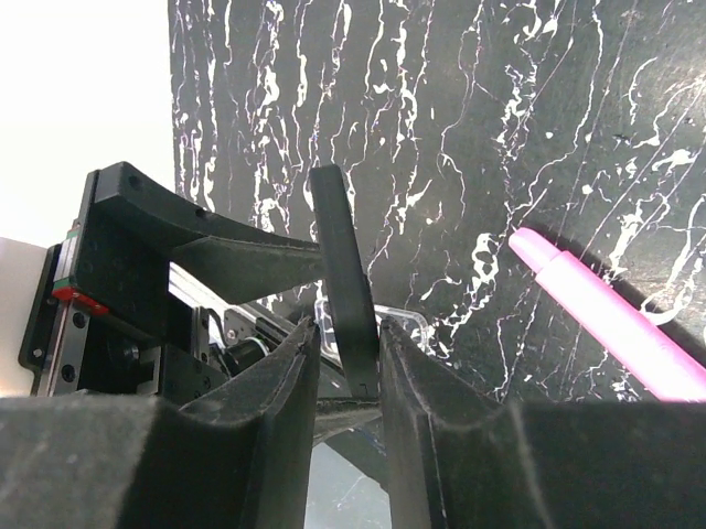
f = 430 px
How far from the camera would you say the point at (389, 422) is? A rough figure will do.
10cm
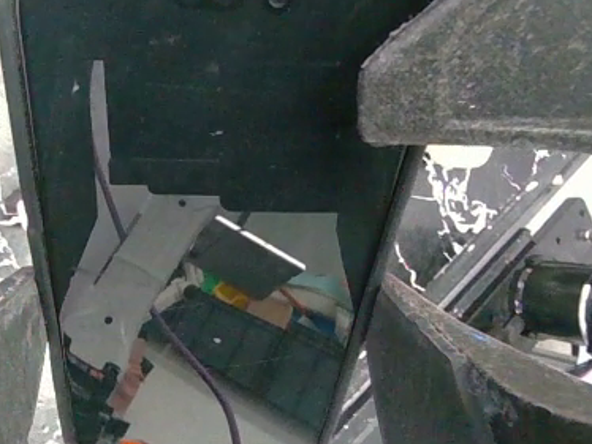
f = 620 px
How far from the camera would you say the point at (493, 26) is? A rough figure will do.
9cm
